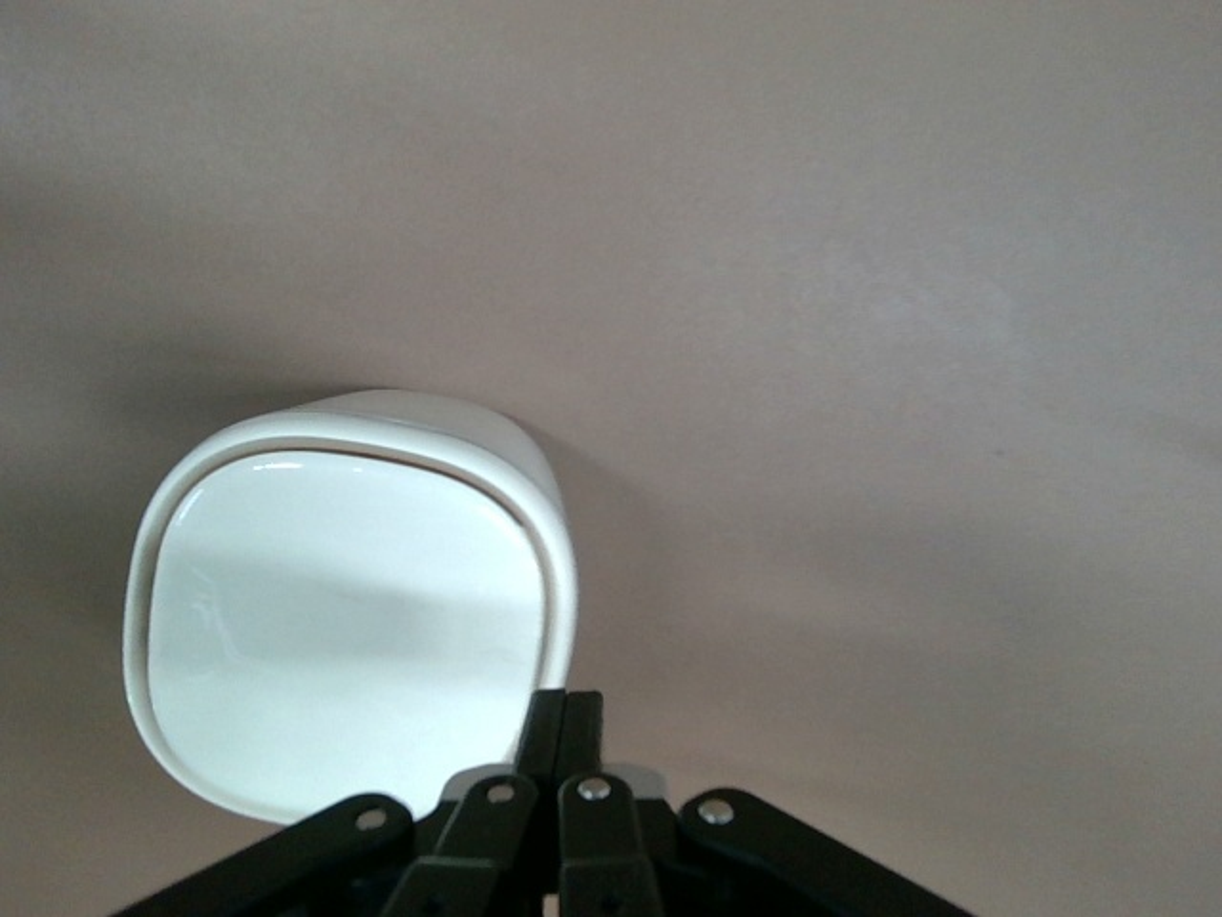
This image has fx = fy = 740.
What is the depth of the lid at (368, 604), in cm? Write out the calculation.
True size ≈ 12.7 cm
Edges: (126, 615), (574, 596)
Apparent size = √((574 - 126)² + (615 - 596)²) = 448 px
Depth = focal length × true size / apparent size = 740 × 12.7 / 448 = 21.0 cm
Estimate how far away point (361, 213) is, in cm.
30.7
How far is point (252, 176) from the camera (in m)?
0.30
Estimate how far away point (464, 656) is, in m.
0.21
